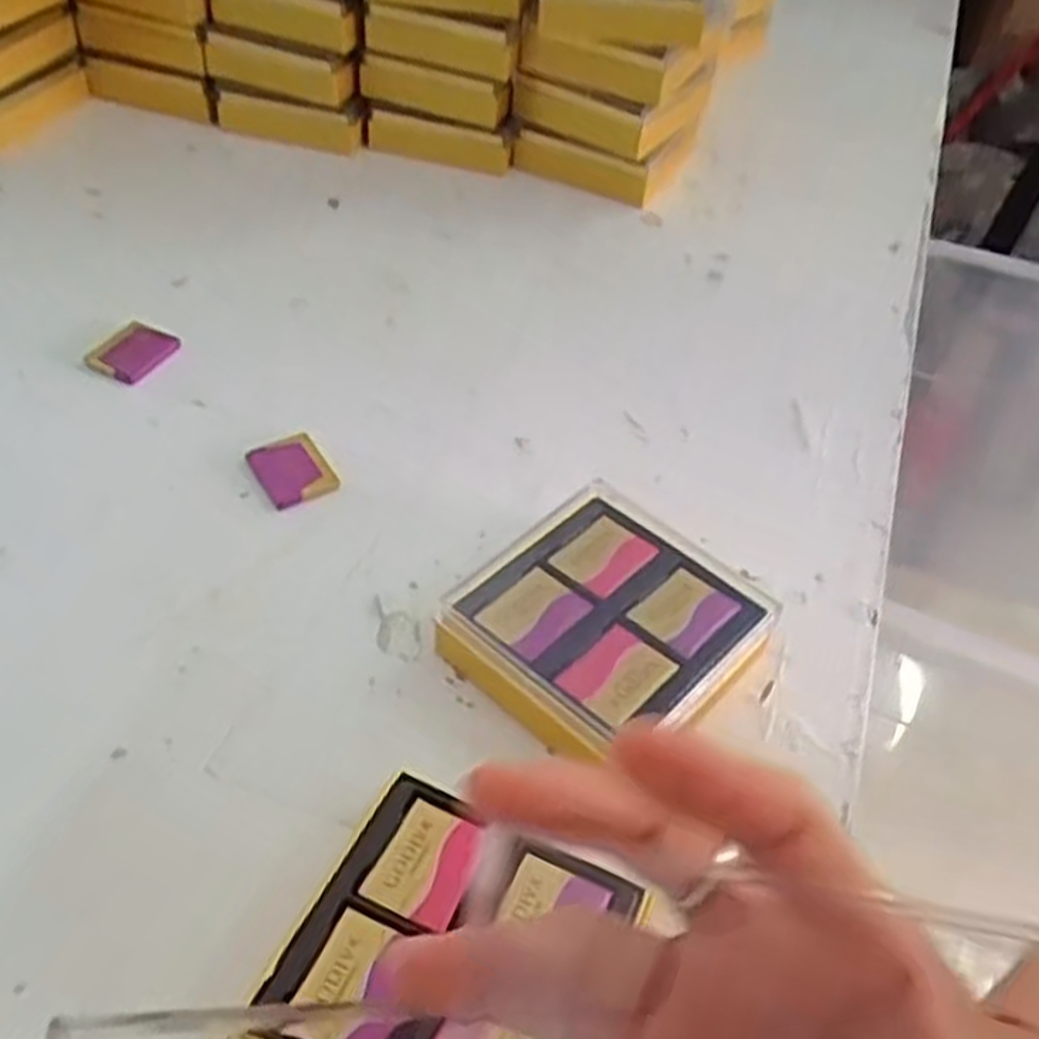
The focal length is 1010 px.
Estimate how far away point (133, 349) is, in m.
0.527
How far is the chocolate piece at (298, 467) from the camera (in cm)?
47.6
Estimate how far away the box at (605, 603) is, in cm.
41.0
